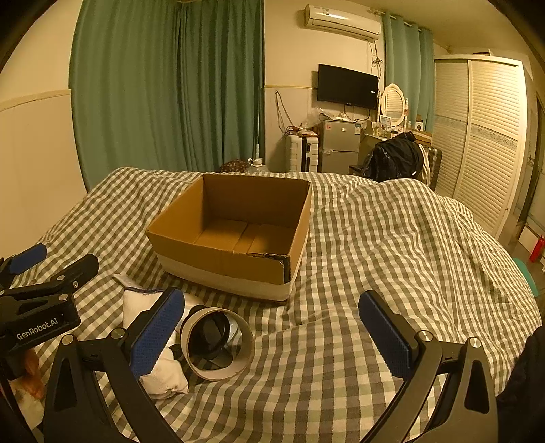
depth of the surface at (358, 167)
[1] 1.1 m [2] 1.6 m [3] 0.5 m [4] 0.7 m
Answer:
2
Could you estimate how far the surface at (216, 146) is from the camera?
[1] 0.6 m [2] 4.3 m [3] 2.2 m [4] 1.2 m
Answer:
3
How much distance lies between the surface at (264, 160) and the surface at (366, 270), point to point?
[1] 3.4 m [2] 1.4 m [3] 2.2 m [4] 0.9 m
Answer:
3
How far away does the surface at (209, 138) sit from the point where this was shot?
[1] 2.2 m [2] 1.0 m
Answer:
1
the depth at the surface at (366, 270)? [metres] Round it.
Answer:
0.3 m
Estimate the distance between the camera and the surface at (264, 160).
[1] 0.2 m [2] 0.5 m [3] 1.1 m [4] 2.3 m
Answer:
4
